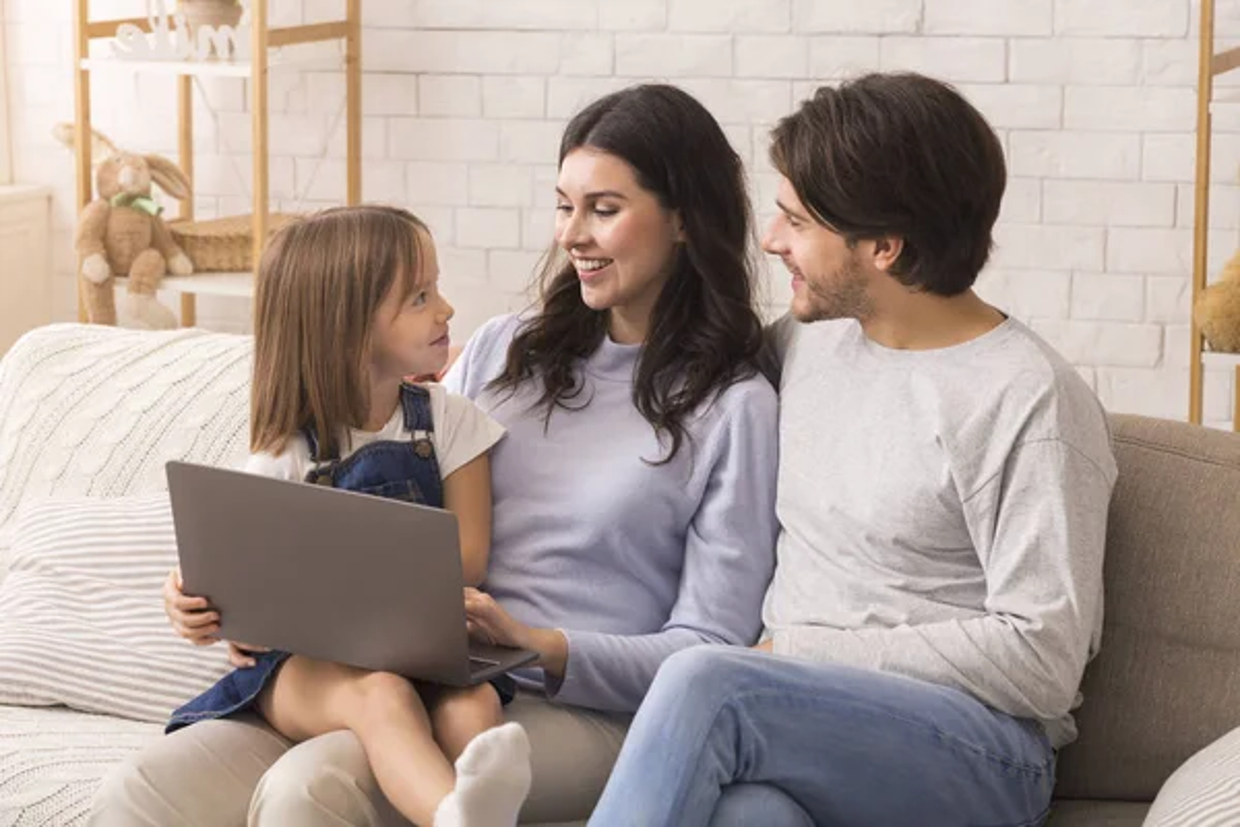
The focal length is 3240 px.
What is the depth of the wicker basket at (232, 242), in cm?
656.4
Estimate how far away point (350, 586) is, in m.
3.103
